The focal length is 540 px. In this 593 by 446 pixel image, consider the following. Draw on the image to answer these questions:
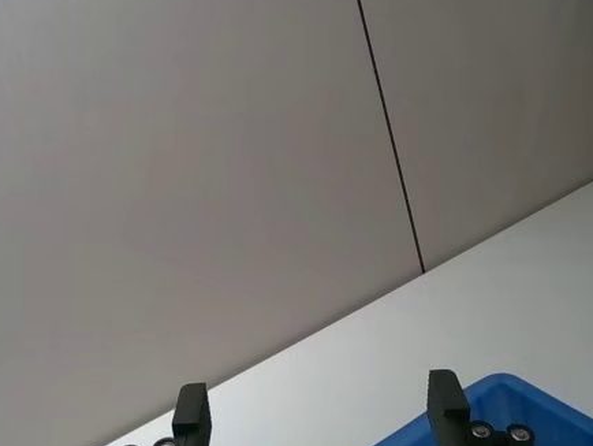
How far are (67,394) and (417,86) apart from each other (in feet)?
1.575

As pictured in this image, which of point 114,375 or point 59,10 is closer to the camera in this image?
point 59,10

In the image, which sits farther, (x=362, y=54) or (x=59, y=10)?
(x=362, y=54)

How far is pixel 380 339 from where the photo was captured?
1.794 ft

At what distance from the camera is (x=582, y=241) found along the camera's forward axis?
0.622 m

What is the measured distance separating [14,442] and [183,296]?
0.191 m

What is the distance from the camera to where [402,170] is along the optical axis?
0.624 m

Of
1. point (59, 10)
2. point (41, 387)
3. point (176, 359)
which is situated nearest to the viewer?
point (59, 10)

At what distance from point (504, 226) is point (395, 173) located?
0.194 meters

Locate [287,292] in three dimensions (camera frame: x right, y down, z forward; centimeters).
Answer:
(-1.0, 7.3, 57.6)

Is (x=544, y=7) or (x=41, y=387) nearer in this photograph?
(x=41, y=387)

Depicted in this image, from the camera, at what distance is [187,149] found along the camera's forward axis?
50.4 cm

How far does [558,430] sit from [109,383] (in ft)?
1.233

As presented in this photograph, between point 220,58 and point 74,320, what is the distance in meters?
0.274

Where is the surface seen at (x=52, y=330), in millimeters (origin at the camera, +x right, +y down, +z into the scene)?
(-213, 94, 467)

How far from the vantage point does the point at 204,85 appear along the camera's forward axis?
50.2cm

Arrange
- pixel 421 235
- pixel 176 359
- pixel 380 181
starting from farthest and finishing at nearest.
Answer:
pixel 421 235, pixel 380 181, pixel 176 359

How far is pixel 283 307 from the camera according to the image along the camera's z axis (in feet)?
1.895

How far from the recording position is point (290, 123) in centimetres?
54.9

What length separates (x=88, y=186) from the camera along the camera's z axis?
0.466m

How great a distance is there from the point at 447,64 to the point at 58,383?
1.734 ft

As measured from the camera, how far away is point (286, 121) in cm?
54.7

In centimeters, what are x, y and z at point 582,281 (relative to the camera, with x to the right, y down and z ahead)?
(29.1, 5.9, 54.9)
